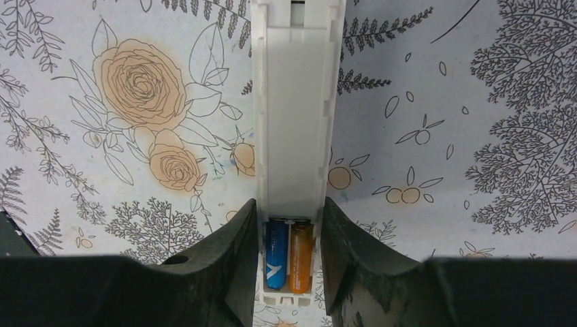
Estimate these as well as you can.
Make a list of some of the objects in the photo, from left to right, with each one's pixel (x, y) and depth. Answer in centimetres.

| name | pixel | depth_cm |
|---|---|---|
| blue battery | [277, 231] | 13.3 |
| orange battery | [302, 238] | 13.3 |

